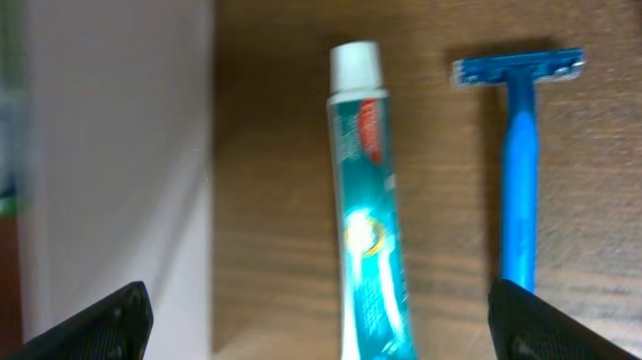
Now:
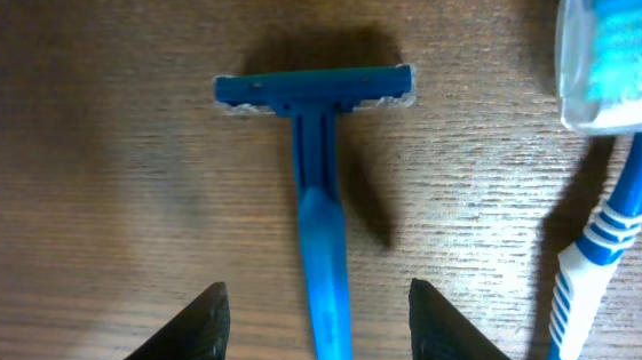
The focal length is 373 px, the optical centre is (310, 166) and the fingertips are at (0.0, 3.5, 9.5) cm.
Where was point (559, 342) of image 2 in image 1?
out of view
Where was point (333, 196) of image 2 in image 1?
[534, 119]
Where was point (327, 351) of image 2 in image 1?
[516, 265]
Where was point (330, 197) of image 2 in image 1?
[532, 119]
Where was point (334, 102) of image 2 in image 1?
[534, 68]
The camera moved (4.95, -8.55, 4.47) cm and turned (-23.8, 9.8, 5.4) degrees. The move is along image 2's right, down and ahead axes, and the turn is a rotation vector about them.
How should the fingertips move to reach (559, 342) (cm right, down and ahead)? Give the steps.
In image 1: out of view, so can't triangulate
Depth: about 10.4 cm
Right of the camera = (x - centre x) * depth / focal length = (559 - 310) * 10.4 / 373 = 6.9 cm
Down from the camera = (y - centre y) * depth / focal length = (342 - 166) * 10.4 / 373 = 4.9 cm
From the fingertips = (right, down, depth) - fingertips = (6.9, 4.9, 10.4) - (0.0, 3.5, 9.5) = (6.9, 1.4, 0.9) cm
Is that point where the fingertips would close? no
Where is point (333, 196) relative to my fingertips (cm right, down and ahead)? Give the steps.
In image 1: (534, 119)
Lens distortion: small
Corrected for the turn = (534, 119) rotated by (23.8, -9.8, -5.4) degrees = (468, -66)
Parallax in y = -66 - 196 = -262 px
Pixels from centre = -66 - 166 = -232 px
Depth = (focal length * move down - pixels from centre * move ahead) / parallax = (373 * (-8.55) - (-232) * 4.47) / (-262) = (-3189.15 - (-1037.04)) / (-262) = -2152.11 / (-262) = 8.2 cm
Right of the camera = (x - centre x) * depth / focal length = (333 - 310) * 8.2 / 373 = 0.5 cm
Down from the camera = (y - centre y) * depth / focal length = (196 - 166) * 8.2 / 373 = 0.7 cm
From the fingertips = (right, down, depth) - fingertips = (0.5, 0.7, 8.2) - (0.0, 3.5, 9.5) = (0.5, -2.8, -1.3) cm
Is that point where the fingertips would close? no
